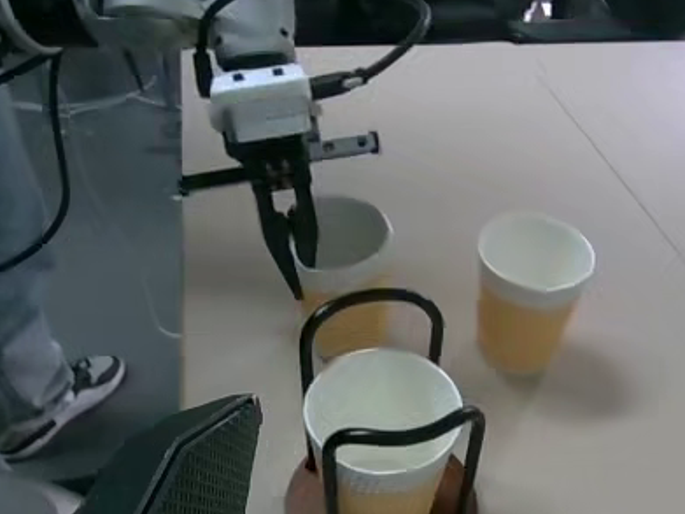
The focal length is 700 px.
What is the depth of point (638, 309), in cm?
50.2
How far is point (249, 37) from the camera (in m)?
0.388
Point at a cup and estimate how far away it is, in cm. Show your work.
Location: (536, 258)
Endpoints: (536, 214), (536, 372)
Size in pixels = 372 - 214 = 158 px
Real size ~ 10.1 cm
Depth = focal length * real size / size in pixels = 700 * 10.1 / 158 = 44.7 cm
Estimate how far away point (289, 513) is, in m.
0.361
